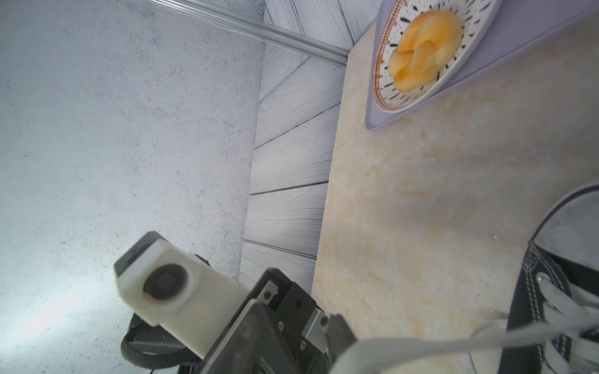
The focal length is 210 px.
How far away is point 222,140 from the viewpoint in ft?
1.965

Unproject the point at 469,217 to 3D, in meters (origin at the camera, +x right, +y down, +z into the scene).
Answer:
(0.184, 0.019, 0.222)

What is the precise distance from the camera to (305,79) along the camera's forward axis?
2.004 feet

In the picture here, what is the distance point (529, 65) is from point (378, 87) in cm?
18.9

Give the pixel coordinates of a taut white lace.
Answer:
[453,347]

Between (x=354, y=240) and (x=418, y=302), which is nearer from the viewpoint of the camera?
(x=418, y=302)

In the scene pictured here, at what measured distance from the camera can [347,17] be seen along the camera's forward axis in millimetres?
496

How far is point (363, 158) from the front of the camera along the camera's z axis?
17.08 inches

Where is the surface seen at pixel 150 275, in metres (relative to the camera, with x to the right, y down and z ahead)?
(-0.074, 0.037, 0.107)

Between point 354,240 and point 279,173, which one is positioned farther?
point 279,173

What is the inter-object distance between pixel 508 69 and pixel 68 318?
3.017ft

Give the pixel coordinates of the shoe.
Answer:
[557,259]

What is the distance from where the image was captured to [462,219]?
0.753ft

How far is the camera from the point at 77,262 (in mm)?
515

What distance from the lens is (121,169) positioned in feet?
1.751

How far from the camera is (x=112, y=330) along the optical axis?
54.1 cm

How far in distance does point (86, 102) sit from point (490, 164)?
2.594 ft

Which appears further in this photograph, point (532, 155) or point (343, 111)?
point (343, 111)

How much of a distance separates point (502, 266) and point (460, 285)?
0.044m
